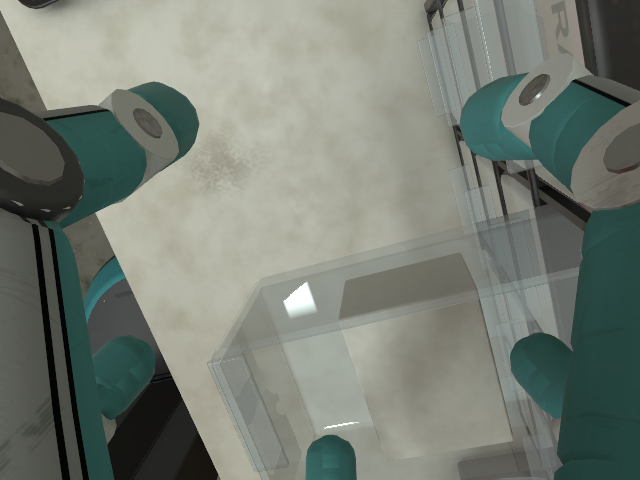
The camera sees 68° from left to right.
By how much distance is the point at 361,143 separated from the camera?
1.358ft

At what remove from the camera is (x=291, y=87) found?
0.406m

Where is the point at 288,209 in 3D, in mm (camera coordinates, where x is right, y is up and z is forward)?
(-29, 28, 441)

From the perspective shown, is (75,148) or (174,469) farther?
(174,469)

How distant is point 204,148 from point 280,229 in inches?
3.97

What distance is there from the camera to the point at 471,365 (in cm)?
17.2

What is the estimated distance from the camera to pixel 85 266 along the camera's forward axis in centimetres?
147.5

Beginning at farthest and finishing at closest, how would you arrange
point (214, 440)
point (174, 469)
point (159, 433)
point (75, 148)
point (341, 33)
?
point (159, 433), point (174, 469), point (214, 440), point (341, 33), point (75, 148)

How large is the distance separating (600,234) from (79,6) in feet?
1.529

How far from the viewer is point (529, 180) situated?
0.191m

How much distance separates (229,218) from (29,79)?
118.4cm

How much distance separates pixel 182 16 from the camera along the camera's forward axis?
0.398 m

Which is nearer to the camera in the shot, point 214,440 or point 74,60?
point 74,60

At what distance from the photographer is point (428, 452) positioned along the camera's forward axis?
0.187 m

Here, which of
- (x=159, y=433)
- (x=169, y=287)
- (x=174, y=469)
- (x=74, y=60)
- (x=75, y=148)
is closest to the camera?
(x=75, y=148)

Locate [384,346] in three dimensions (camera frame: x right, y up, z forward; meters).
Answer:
(0.023, -0.039, 0.174)

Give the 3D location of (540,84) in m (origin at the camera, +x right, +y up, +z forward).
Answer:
(0.040, 0.028, 0.087)

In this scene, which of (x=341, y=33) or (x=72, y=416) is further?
(x=341, y=33)

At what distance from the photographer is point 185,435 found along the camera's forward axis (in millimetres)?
974

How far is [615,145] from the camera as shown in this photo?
61 millimetres

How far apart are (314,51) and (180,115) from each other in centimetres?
31.9

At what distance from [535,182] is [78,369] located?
0.598ft

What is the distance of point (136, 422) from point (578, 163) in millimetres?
1191
